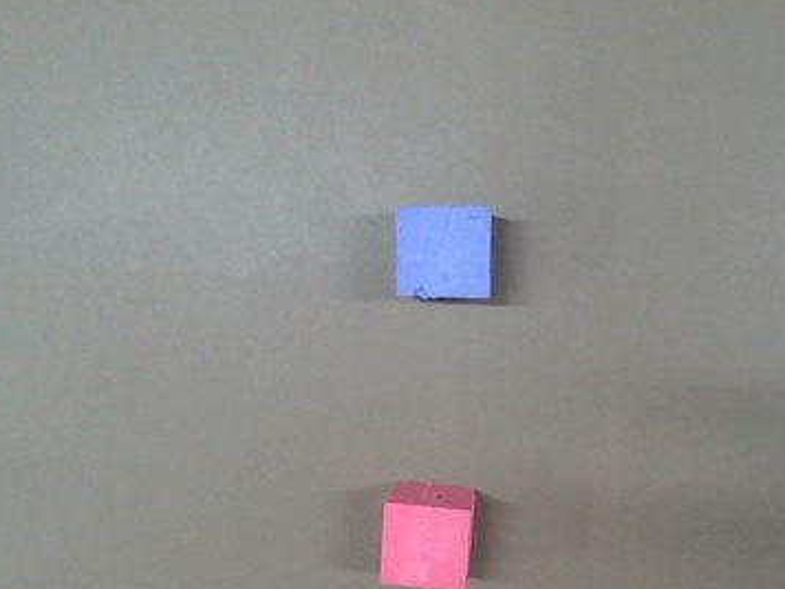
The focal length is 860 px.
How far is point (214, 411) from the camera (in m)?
0.640
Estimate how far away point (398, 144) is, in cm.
60.5
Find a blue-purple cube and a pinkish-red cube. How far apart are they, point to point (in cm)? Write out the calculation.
Blue-purple cube: at (442, 252), depth ≈ 55.8 cm
Pinkish-red cube: at (428, 537), depth ≈ 58.6 cm
Offset across the image ≈ 19.0 cm
Depth offset = 58.6 − 55.8 = 2.8 cm
Straight-line distance = √(offset across the image² + depth offset²) = √(19.0² + 2.8²) = 19.2 cm
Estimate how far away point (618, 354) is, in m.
0.620
